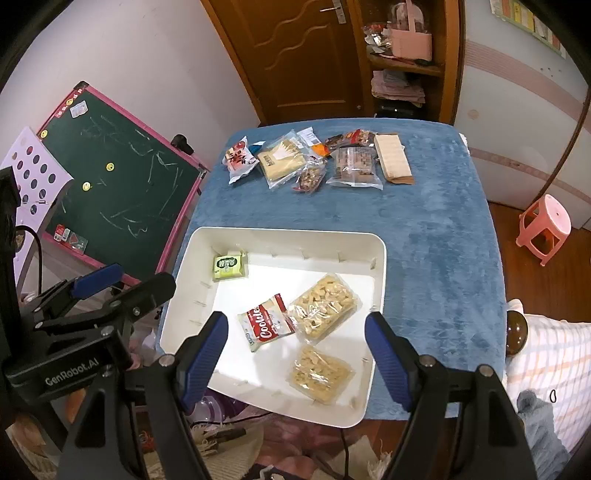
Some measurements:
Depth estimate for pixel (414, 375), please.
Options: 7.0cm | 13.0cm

7.0cm

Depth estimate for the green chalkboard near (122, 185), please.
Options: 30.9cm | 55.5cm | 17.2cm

55.5cm

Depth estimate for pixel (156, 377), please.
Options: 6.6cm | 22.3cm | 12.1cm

6.6cm

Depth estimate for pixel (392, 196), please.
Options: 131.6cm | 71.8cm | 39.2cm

39.2cm

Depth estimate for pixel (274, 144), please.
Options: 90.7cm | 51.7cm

51.7cm

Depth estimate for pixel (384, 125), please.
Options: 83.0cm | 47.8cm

47.8cm

